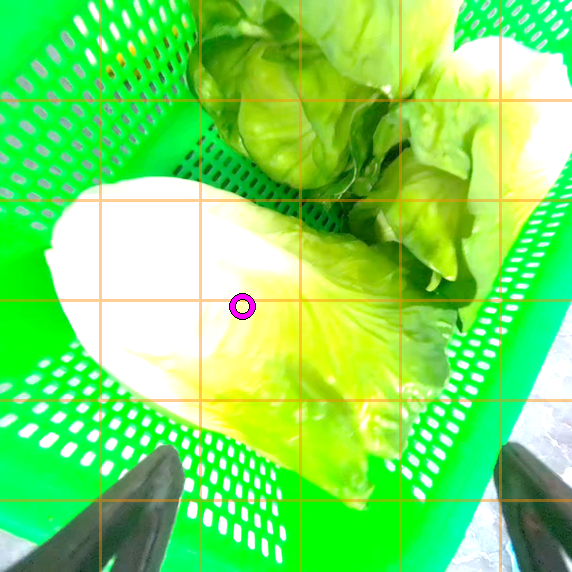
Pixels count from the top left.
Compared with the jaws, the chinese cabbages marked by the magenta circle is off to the left.
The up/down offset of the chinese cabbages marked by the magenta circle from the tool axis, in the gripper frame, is 2 cm up.
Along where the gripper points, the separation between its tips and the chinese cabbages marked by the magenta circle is 5 cm.
